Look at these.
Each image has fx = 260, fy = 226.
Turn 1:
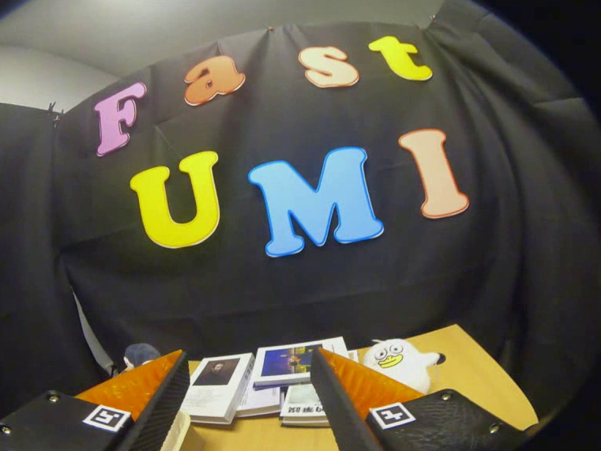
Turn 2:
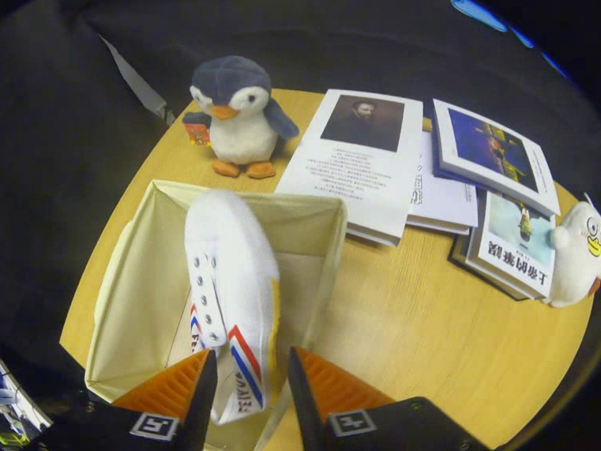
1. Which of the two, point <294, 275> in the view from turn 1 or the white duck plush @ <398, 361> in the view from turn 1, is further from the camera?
point <294, 275> in the view from turn 1
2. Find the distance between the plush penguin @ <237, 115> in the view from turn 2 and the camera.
~29.6 centimetres
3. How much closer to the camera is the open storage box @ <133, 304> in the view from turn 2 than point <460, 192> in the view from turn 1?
46.9 centimetres
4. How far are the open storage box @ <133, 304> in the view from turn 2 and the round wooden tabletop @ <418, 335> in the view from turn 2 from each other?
~36.1 centimetres
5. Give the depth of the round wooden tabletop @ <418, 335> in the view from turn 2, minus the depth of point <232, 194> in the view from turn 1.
-46.8 centimetres
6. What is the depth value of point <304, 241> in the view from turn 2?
~30.0 centimetres
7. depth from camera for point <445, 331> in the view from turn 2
~29.5 centimetres
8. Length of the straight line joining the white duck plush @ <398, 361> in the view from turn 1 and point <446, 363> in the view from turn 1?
~25.2 centimetres
